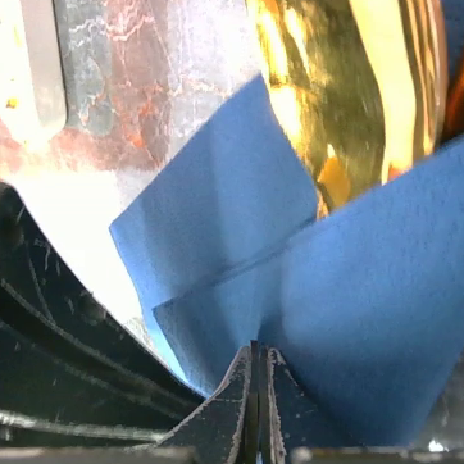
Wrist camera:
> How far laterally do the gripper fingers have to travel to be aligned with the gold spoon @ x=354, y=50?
Right 16 mm
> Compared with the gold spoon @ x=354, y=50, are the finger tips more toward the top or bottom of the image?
Bottom
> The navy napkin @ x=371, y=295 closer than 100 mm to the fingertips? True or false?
True
